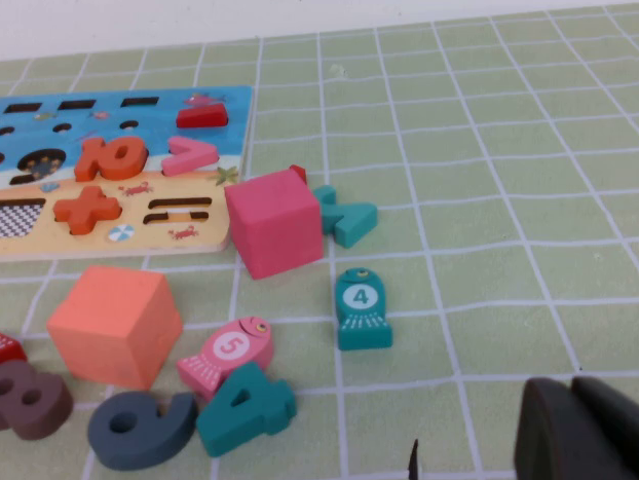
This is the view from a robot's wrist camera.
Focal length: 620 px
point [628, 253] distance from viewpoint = 31.5 centimeters
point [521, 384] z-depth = 25.5 centimeters
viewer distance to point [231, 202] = 30.0 centimeters
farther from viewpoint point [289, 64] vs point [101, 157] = Point [289, 64]
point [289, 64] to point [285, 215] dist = 25.0 centimeters
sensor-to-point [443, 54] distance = 50.5 centimeters
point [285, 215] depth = 29.0 centimeters
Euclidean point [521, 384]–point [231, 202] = 15.4 centimeters
